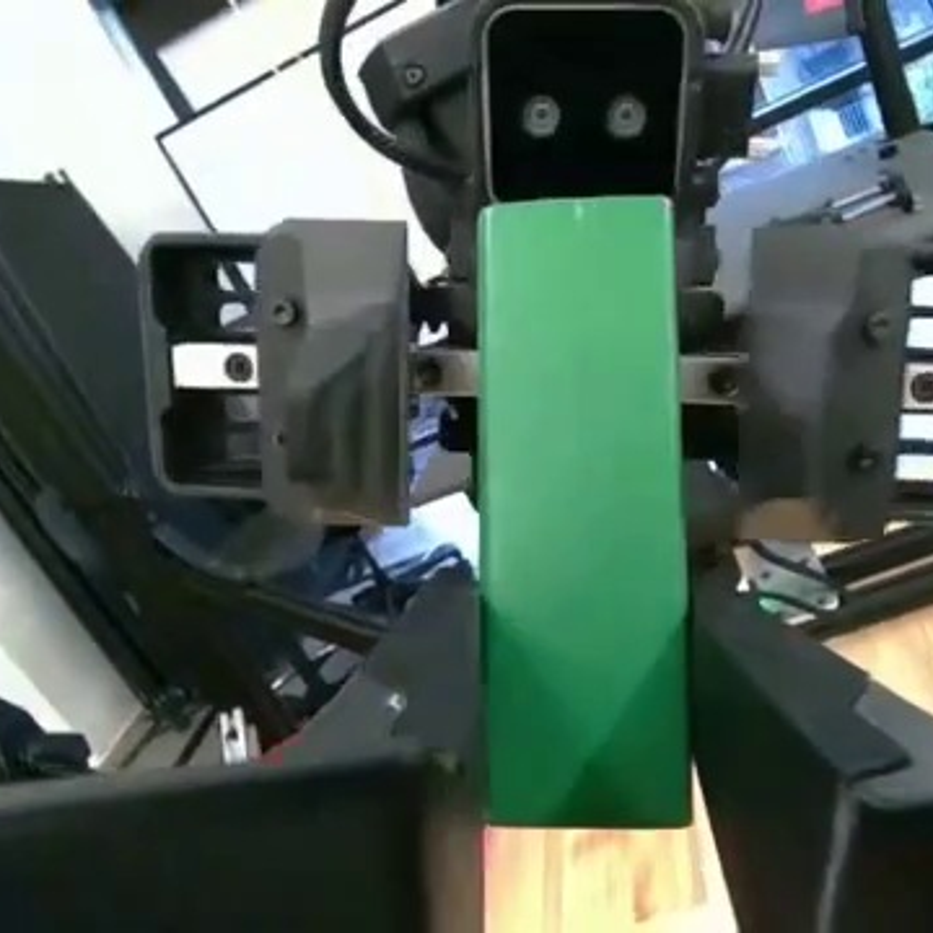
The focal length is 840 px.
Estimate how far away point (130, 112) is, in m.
3.123
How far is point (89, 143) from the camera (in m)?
3.015
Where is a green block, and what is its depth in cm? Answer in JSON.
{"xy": [579, 384], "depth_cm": 9.7}
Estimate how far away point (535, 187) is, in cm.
19.1
